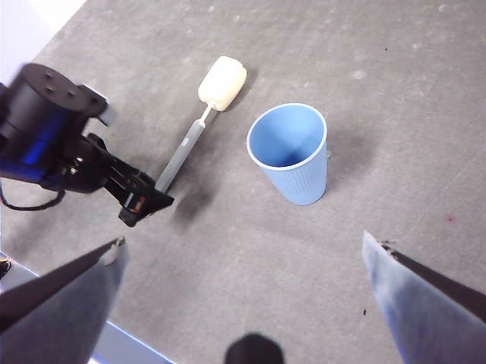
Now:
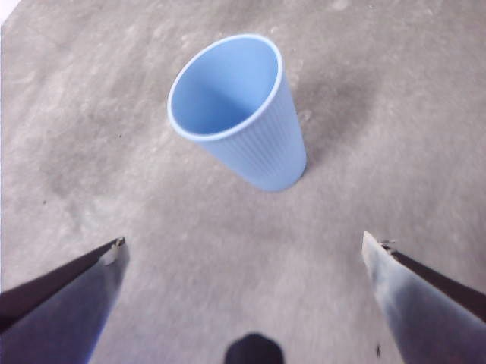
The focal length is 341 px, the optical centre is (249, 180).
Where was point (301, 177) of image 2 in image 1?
[321, 197]
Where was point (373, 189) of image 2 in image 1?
[371, 212]
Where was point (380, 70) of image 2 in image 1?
[382, 130]
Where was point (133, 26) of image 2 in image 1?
[189, 58]
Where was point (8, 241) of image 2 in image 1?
[80, 218]
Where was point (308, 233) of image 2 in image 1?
[324, 236]
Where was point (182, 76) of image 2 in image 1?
[257, 123]
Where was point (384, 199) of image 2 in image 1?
[377, 219]
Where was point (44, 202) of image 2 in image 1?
hidden
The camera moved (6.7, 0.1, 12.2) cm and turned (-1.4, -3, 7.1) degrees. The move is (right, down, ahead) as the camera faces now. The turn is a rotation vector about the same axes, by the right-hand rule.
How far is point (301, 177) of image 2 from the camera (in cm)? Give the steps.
In image 1: (321, 197)
Lens distortion: small
With the camera's turn undone = (321, 197) rotated by (1.4, 3, -7.1) degrees = (341, 179)
Disparity in x = 341 - 301 = 40 px
Pixels from centre = 341 - 249 = 92 px
Depth = (focal length * move right - pixels from centre * move ahead) / disparity = (341 * 6.7 - 92 * 12.2) / 40 = (2284.7 - 1122.4) / 40 = 1162.3 / 40 = 29.1 cm
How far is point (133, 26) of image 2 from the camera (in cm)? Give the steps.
In image 1: (189, 58)
Lens distortion: small
With the camera's turn undone = (189, 58) rotated by (1.4, 3, -7.1) degrees = (192, 57)
Disparity in x = 192 - 133 = 59 px
Pixels from centre = 192 - 249 = -57 px
Depth = (focal length * move right - pixels from centre * move ahead) / disparity = (341 * 6.7 - (-57) * 12.2) / 59 = (2284.7 - (-695.4)) / 59 = 2980.1 / 59 = 50.5 cm
